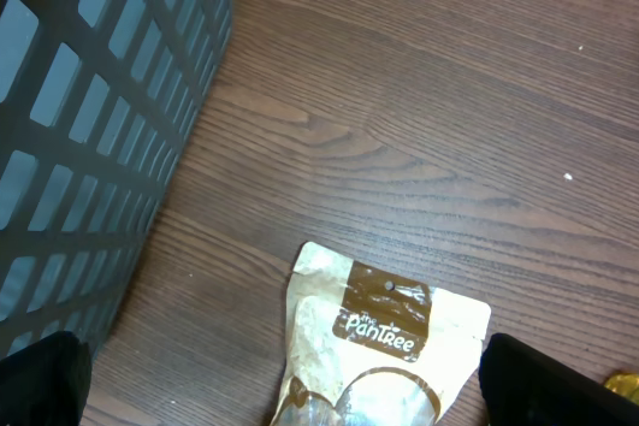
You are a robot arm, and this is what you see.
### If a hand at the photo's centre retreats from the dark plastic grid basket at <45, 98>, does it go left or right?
right

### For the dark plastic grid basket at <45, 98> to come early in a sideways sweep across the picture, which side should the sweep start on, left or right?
left

